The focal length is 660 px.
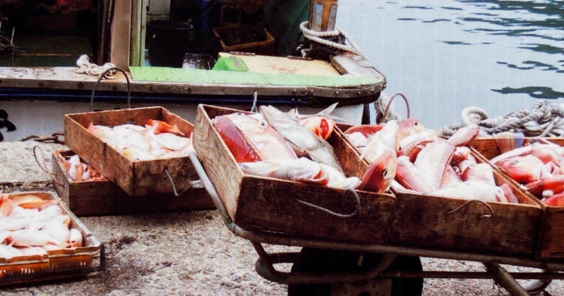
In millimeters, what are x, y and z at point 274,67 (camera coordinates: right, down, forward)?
(-83, -859, 7095)

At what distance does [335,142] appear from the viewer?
3.35m

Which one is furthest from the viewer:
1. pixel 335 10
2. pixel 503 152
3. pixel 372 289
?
pixel 335 10

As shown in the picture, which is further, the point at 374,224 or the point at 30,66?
the point at 30,66

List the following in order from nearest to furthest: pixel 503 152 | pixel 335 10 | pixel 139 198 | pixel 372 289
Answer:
pixel 372 289 < pixel 503 152 < pixel 139 198 < pixel 335 10

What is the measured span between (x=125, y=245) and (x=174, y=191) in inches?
17.7

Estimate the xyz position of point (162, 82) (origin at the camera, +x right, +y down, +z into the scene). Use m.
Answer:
(-1.10, -0.60, 6.07)

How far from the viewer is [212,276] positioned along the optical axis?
12.5 feet

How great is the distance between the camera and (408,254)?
267 centimetres

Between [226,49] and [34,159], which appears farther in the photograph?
[226,49]

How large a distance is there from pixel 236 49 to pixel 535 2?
21611 millimetres

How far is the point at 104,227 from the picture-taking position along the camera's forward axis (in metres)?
4.31

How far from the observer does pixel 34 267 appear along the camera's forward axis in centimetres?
349

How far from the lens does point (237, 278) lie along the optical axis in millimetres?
3816

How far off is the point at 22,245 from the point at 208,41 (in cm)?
679

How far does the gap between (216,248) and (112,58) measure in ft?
9.23

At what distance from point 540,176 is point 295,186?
4.14 ft

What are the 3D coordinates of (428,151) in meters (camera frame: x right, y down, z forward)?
(0.69, 0.02, 3.09)

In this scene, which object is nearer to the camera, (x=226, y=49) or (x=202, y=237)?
(x=202, y=237)

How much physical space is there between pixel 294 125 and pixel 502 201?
3.20ft

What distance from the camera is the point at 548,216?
2.71 meters

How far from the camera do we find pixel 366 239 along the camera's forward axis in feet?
8.59

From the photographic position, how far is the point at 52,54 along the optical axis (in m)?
8.97
